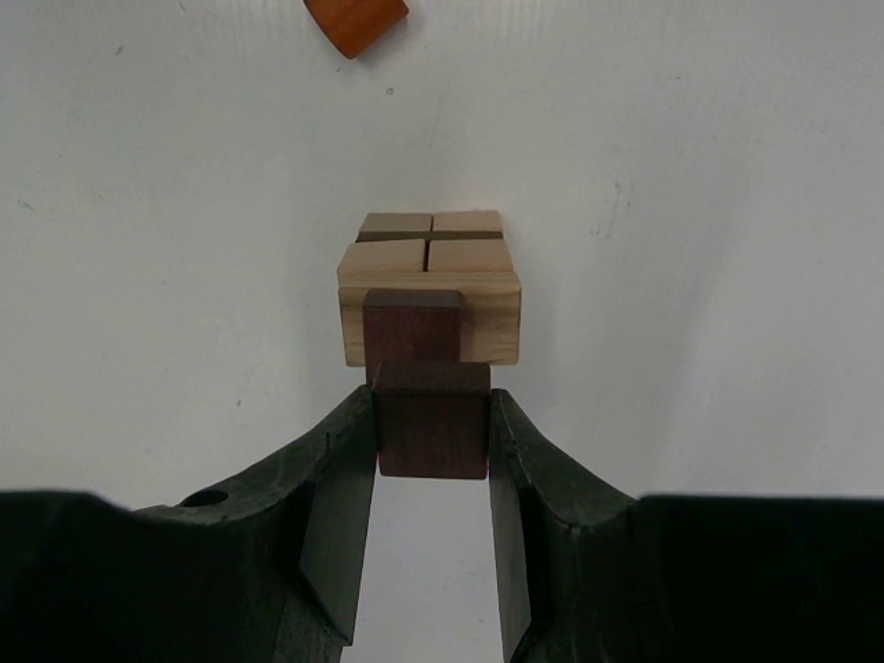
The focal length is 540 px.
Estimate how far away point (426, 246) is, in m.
0.210
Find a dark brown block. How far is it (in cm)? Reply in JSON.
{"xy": [431, 406], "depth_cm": 13.8}
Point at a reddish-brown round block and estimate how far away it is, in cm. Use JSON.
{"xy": [354, 24], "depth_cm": 19.6}
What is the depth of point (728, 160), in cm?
24.3
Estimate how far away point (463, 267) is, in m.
0.188
